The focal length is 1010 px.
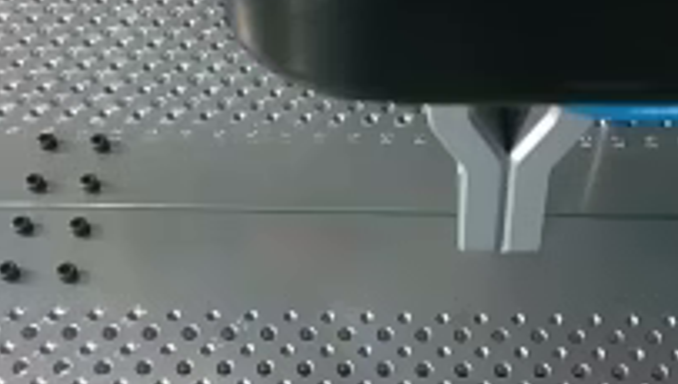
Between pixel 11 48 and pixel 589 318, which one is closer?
pixel 589 318

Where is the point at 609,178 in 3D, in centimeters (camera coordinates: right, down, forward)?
(15.8, -0.8, 58.3)

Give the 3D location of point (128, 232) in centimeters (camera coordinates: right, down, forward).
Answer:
(-11.5, 2.2, 57.0)

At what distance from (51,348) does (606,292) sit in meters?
0.289

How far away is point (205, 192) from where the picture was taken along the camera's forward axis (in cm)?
58.5

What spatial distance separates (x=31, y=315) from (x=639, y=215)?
0.333 m

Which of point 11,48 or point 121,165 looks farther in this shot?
point 11,48

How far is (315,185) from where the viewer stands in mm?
586

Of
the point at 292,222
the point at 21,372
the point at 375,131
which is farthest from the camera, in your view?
the point at 375,131

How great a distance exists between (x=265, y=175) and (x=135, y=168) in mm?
75

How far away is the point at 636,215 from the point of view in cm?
56.6

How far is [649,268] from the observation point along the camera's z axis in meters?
0.543

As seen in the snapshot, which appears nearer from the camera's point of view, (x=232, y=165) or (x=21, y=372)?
(x=21, y=372)

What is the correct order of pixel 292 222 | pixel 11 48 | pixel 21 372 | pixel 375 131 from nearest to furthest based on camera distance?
pixel 21 372, pixel 292 222, pixel 375 131, pixel 11 48

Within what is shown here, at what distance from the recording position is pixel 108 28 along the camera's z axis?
67.0cm

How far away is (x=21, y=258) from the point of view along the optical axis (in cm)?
56.0

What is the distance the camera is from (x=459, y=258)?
1.812 ft

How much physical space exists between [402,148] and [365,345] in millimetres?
134

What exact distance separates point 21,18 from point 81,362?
0.263m

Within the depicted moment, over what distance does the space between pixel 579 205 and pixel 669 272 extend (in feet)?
0.208

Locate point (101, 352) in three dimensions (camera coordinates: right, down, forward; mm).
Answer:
(-119, 81, 524)

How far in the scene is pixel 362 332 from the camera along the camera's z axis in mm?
526

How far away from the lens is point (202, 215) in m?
0.575
